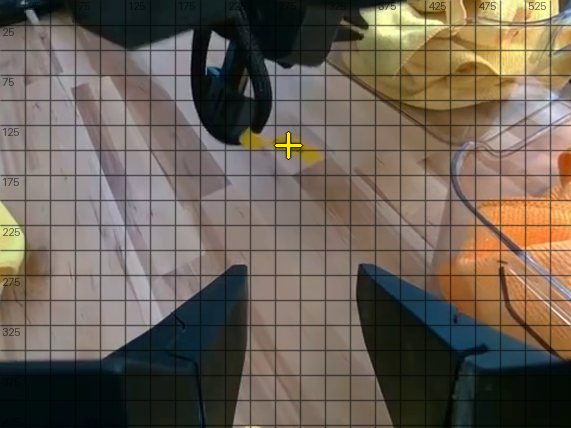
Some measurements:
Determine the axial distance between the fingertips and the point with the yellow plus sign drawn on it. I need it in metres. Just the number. 0.239
